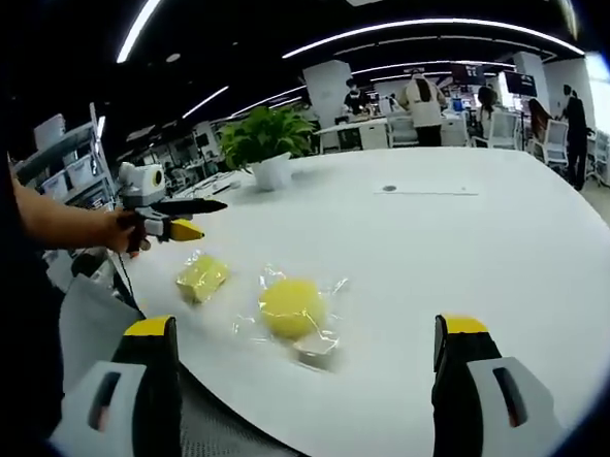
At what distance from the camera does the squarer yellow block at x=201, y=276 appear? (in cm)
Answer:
~35.2cm
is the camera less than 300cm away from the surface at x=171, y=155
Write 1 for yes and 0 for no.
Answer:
0
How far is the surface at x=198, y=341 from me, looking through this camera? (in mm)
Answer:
~266mm
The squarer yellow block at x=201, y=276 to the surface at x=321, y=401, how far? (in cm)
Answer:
~28.7cm
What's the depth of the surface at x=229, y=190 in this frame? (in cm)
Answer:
~106.9cm
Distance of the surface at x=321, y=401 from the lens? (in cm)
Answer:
~16.6cm
